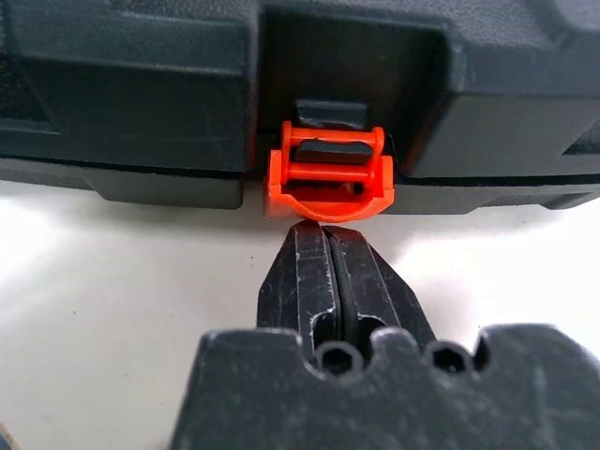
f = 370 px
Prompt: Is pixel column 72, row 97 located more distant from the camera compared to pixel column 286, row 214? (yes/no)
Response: no

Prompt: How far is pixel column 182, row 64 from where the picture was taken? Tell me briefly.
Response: Maybe 58 mm.

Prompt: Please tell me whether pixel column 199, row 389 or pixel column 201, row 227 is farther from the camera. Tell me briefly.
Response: Pixel column 201, row 227 is farther.

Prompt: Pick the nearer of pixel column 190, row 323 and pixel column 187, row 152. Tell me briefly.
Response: The closer one is pixel column 187, row 152.

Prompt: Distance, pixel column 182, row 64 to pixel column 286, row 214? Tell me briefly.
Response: Looks like 39 mm.

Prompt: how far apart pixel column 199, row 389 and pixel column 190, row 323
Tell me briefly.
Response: Approximately 56 mm.

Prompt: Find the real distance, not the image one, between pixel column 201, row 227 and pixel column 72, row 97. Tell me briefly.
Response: About 54 mm apart.

